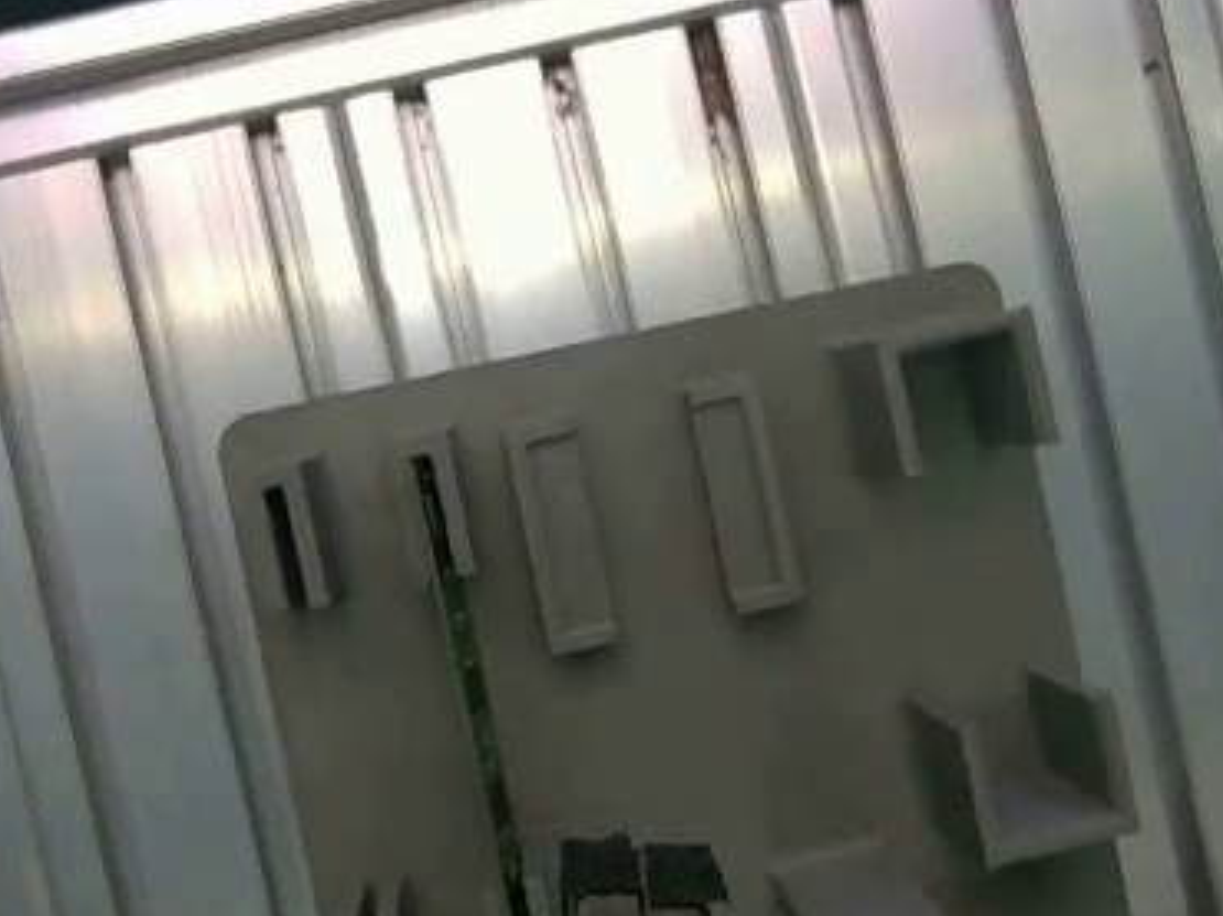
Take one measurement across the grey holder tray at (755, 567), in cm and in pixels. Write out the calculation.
Actual size ≈ 20.3 cm
Edges: (299, 801), (1069, 639)
Apparent size = √((1069 - 299)² + (801 - 639)²) = 787 px
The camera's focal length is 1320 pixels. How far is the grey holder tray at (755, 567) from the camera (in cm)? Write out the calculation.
Depth = focal length · actual size / apparent size = 1320 · 20.3 / 787 = 34.0 cm
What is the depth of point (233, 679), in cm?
34.4
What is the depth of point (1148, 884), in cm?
34.7
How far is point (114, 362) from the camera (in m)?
0.342
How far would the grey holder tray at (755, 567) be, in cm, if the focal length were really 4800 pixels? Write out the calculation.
Depth = focal length · actual size / apparent size = 4800 · 20.3 / 787 = 123.8 cm
